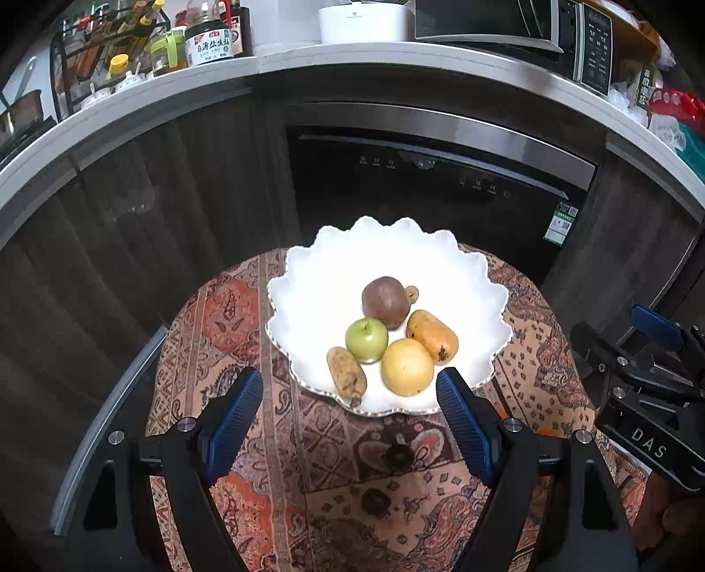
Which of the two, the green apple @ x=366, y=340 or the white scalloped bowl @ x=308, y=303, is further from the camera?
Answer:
the white scalloped bowl
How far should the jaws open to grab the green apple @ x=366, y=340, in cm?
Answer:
4.7 centimetres
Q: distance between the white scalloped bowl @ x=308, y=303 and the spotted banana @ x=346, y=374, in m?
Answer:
0.124 metres
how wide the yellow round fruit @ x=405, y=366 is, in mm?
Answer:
53 millimetres
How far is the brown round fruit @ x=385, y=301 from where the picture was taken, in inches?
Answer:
12.3 inches
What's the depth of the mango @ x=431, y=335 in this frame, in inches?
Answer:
11.3 inches
